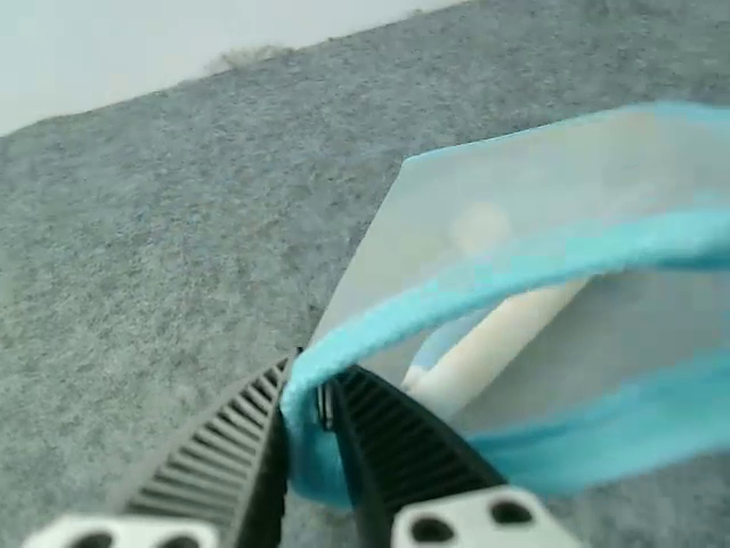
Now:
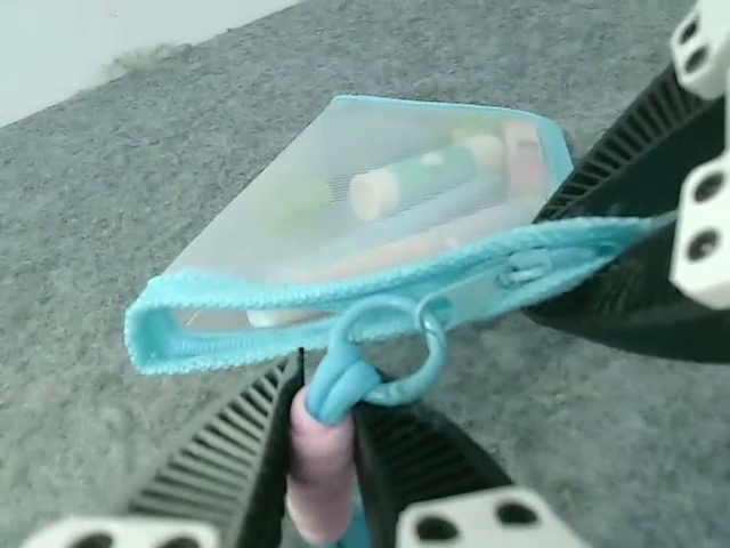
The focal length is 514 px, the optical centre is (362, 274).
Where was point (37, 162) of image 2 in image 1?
[137, 143]
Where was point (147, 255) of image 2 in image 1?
[233, 244]
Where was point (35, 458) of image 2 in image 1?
[110, 422]
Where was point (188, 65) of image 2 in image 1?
[288, 68]
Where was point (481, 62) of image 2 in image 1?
[583, 98]
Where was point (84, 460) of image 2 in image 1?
[156, 431]
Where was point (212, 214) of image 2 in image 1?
[299, 213]
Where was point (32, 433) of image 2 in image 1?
[108, 398]
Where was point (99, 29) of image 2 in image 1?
[211, 24]
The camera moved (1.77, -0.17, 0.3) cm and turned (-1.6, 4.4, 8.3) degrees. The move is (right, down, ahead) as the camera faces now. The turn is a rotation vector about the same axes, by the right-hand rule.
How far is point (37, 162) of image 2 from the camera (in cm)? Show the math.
In image 1: (137, 143)
Lens distortion: small
With the camera's turn undone = (137, 143) rotated by (1.6, -4.4, -8.3) degrees = (68, 161)
Parallax in x = 68 - 37 = 31 px
Pixels from centre = 68 - 362 = -294 px
Depth = (focal length * move right - pixels from centre * move ahead) / parallax = (514 * 1.77 - (-294) * 0.3) / 31 = (909.78 - (-88.2)) / 31 = 997.98 / 31 = 32.2 cm
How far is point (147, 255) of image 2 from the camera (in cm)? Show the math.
In image 1: (233, 244)
Lens distortion: small
With the camera's turn undone = (233, 244) rotated by (1.6, -4.4, -8.3) degrees = (186, 251)
Parallax in x = 186 - 147 = 39 px
Pixels from centre = 186 - 362 = -176 px
Depth = (focal length * move right - pixels from centre * move ahead) / parallax = (514 * 1.77 - (-176) * 0.3) / 39 = (909.78 - (-52.8)) / 39 = 962.58 / 39 = 24.7 cm
